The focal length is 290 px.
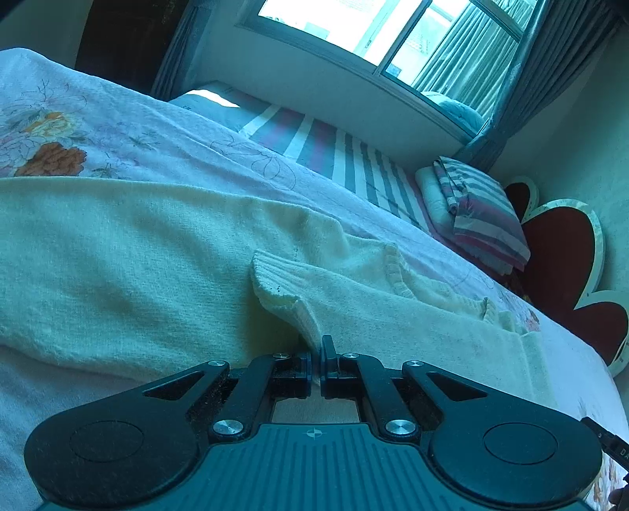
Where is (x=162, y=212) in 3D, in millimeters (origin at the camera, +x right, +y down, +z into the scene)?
(-86, -34, 149)

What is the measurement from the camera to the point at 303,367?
10.5cm

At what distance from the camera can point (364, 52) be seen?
1.369 metres

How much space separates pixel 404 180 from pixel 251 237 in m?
1.563

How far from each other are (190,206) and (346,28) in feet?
5.916

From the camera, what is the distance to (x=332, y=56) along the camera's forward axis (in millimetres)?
1323

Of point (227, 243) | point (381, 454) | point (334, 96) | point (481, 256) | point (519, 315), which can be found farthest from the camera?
point (334, 96)

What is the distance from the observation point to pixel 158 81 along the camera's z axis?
48.77 inches

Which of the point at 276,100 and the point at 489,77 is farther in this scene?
the point at 489,77

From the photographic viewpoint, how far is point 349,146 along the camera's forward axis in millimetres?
1488

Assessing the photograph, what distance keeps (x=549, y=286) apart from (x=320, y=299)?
1.554 metres

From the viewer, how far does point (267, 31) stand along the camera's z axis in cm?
121.8

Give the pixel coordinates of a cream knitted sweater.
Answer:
(129, 251)

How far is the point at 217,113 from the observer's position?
1.035 metres

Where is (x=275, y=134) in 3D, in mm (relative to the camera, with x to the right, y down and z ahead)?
(-162, -582, 1135)

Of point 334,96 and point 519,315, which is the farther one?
point 334,96

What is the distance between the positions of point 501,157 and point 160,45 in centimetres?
225.4

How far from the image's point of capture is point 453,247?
1.195 metres

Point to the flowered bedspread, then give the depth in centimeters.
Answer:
[129, 129], 19.7 centimeters
